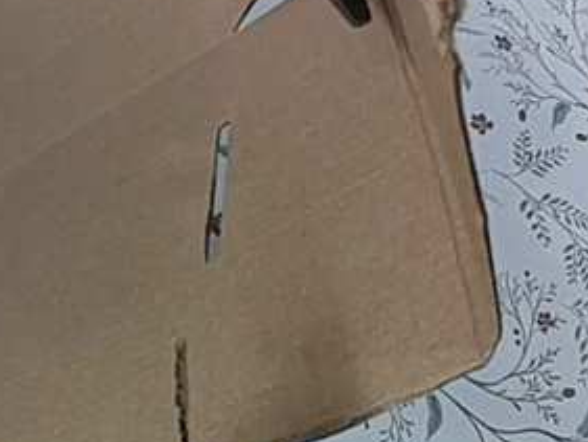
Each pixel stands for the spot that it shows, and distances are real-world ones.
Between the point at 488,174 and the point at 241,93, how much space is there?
0.308m

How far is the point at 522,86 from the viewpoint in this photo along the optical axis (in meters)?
0.509

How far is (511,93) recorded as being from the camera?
0.505 m

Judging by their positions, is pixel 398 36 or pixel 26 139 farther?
pixel 26 139

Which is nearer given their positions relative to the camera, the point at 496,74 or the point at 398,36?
the point at 398,36

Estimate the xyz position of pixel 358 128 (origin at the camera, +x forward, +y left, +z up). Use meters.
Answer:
(0.159, -0.015, 0.020)

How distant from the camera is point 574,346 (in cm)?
43.5

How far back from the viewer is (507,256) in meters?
0.451

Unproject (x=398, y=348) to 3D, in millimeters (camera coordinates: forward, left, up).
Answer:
(119, -18, -21)

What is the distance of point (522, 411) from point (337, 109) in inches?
12.20

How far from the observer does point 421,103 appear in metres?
0.148

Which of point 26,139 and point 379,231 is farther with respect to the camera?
point 26,139

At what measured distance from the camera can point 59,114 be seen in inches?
10.94

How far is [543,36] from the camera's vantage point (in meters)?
0.534

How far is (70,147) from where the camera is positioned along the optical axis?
0.255m

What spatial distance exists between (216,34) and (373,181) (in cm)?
11.2

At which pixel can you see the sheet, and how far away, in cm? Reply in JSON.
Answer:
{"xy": [28, 227], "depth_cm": 23.6}

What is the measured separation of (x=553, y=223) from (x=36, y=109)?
1.118ft
